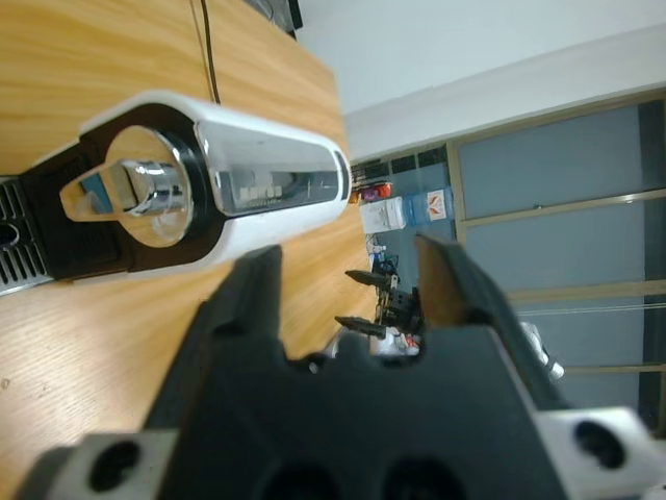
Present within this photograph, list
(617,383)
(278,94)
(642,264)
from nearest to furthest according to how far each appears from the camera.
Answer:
(278,94)
(642,264)
(617,383)

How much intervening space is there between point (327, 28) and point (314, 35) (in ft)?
0.354

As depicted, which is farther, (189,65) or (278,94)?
(278,94)

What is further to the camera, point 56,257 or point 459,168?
point 459,168

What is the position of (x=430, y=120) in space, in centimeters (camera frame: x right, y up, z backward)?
(64.9, 107.5, -221.9)

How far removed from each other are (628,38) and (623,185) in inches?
35.04

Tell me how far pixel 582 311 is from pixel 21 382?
9.608 feet

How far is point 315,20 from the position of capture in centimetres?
231.6

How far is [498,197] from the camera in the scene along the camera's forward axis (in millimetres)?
2328

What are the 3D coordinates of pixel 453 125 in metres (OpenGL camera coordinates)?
(0.798, 1.017, -2.176)

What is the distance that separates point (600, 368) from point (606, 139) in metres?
1.671

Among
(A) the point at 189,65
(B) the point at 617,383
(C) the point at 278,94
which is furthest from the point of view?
(B) the point at 617,383

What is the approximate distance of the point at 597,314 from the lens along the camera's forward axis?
2267 millimetres

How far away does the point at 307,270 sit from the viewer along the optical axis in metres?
0.680

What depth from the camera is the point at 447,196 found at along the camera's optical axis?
2378 millimetres

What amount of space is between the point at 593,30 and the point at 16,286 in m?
2.754

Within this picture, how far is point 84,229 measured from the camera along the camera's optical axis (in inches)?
8.57

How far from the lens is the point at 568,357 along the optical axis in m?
2.408

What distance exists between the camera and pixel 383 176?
261.4 cm

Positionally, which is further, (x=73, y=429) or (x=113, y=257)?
(x=73, y=429)

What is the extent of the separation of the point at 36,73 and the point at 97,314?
220 millimetres

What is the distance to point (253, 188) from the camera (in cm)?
18.1

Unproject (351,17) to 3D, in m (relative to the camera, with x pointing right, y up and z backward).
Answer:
(0.081, 1.834, -2.228)
